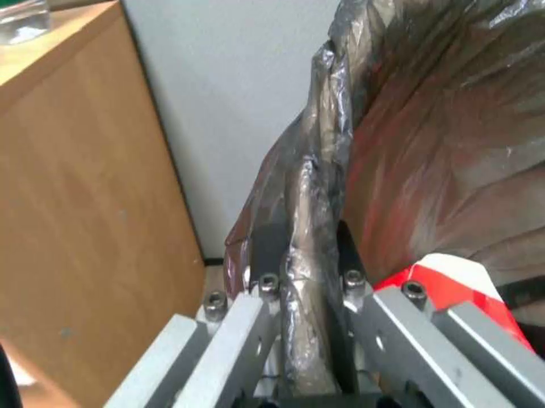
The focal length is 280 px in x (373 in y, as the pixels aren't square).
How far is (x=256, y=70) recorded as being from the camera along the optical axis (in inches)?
15.05

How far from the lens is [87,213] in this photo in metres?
0.269

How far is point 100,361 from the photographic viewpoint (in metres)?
0.276

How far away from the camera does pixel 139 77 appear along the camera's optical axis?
0.375 meters

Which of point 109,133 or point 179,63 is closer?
point 109,133

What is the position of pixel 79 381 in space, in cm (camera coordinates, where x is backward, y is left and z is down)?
(-25.0, 17.3, 11.6)

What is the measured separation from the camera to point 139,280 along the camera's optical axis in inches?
13.77

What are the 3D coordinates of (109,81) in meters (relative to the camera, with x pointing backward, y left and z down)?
(-0.314, 0.183, -0.106)

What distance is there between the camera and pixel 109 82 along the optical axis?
0.314 metres

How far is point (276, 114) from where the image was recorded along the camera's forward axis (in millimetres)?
419

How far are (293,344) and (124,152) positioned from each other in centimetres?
31.6

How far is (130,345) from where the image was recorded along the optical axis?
32.5 cm

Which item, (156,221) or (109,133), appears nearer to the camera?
(109,133)

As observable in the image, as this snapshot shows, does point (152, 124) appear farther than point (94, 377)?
Yes

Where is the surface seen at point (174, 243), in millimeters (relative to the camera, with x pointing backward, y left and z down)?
(-452, 159, 44)

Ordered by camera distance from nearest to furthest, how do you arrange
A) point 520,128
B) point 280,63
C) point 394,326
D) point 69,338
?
point 394,326 → point 520,128 → point 69,338 → point 280,63

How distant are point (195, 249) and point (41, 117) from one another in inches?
13.26

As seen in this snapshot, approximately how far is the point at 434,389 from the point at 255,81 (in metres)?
0.368

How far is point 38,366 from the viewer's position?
213 millimetres

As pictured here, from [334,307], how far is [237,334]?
3.4 centimetres

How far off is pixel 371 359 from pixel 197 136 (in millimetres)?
400

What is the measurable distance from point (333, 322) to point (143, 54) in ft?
1.264

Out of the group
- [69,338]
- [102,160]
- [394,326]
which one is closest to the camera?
[394,326]
